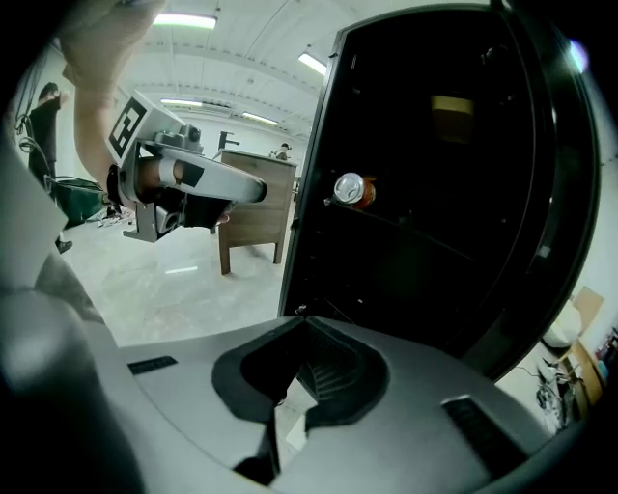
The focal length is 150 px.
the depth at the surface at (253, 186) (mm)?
132mm
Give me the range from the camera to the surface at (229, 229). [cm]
78.8cm
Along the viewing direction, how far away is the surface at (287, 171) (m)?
0.835m
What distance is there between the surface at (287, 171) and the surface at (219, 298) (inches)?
32.6in
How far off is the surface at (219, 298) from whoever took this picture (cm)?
68.7cm
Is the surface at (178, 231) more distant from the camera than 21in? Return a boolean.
True
